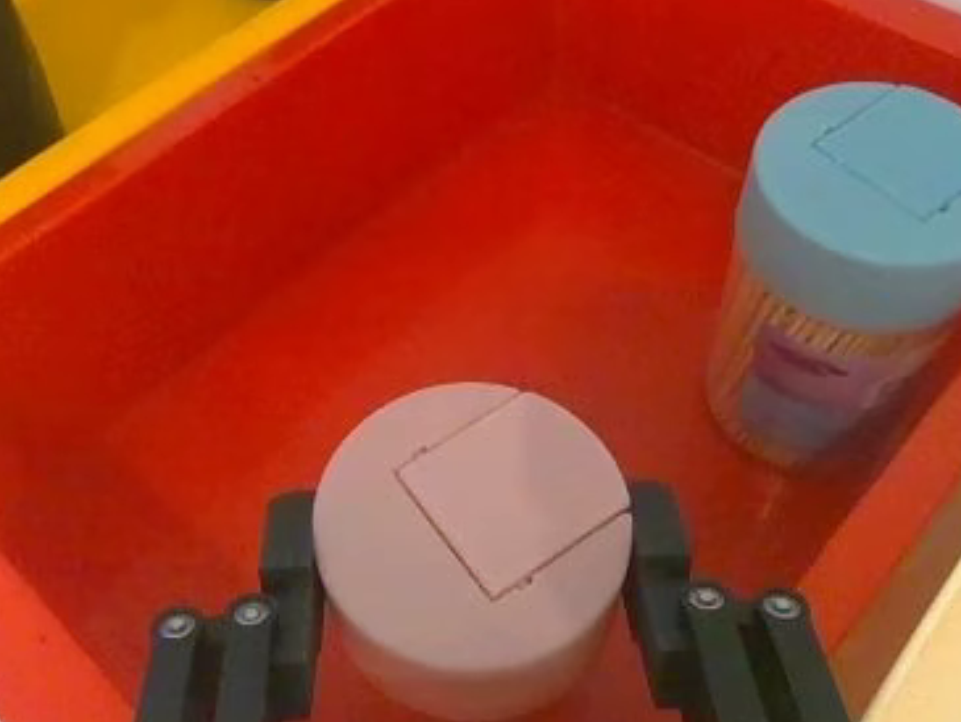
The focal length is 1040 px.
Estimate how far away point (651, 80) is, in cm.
30.3
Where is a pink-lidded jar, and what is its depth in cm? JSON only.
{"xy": [467, 586], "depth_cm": 15.5}
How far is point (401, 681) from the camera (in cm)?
15.4
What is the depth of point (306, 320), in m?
0.282
